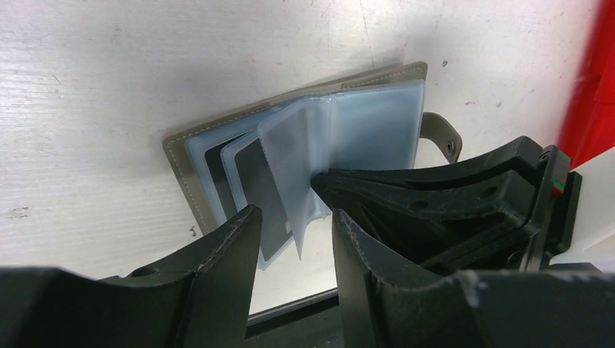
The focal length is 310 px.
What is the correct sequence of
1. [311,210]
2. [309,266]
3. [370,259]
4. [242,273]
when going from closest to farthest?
[370,259], [242,273], [311,210], [309,266]

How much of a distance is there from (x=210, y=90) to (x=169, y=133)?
0.03m

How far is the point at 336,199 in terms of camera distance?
194mm

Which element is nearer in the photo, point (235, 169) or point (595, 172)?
point (595, 172)

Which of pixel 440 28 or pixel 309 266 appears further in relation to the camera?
pixel 309 266

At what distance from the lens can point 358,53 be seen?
18.0 centimetres

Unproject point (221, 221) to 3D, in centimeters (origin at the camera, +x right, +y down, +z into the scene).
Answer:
(-5.3, 2.7, 19.6)

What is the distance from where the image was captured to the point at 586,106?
32.1 cm

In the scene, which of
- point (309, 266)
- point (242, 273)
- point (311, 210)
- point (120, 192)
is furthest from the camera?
point (309, 266)

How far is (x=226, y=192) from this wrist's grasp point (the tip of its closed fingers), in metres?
0.06

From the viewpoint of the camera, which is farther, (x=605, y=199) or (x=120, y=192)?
(x=120, y=192)

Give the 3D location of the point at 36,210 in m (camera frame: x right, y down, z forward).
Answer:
(-0.127, 0.015, 0.146)

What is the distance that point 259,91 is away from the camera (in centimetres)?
16.5

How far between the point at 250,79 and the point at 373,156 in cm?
9.4

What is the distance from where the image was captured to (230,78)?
15.5 centimetres

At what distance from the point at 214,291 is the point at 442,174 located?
0.13 meters

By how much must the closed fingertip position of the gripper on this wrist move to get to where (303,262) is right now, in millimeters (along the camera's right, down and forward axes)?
(3, 55, 118)

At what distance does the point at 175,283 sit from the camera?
5.9 cm

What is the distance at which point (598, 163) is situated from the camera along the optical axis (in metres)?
0.13

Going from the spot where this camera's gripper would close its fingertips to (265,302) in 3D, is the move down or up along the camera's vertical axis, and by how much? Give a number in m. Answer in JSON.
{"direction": "down", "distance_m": 0.093}

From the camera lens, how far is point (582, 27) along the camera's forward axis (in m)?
0.27

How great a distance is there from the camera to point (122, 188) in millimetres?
160

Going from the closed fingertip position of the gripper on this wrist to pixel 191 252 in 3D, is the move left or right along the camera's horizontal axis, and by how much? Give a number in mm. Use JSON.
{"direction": "left", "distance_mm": 27}

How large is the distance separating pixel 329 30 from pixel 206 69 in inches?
2.65

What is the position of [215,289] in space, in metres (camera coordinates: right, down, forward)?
(-0.023, 0.028, 0.078)

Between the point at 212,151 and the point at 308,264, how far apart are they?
0.484ft

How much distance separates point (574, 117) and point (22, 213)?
0.49 metres
